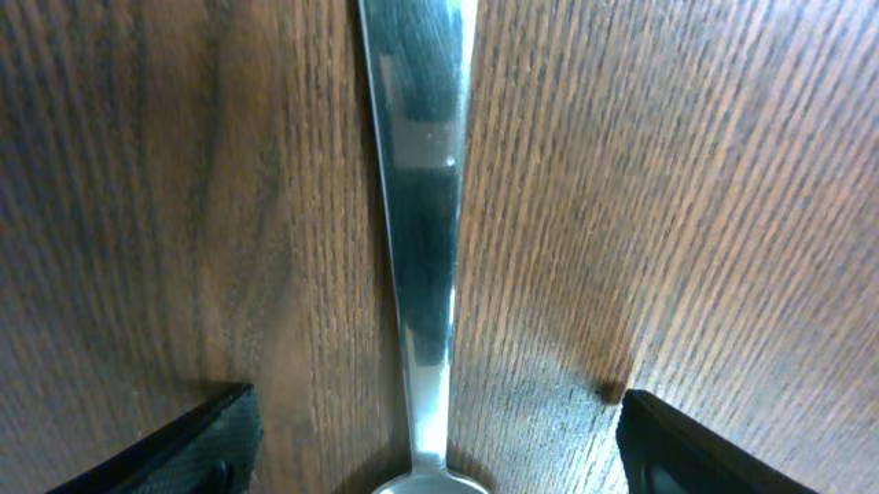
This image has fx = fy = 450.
What 3D move, in the hand's own frame, puts the fingertips on the metal spoon at pixel <416, 29>, in meters? Return JSON. Count right and down and forward as positive. Answer: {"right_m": -0.002, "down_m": -0.073, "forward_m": -0.003}
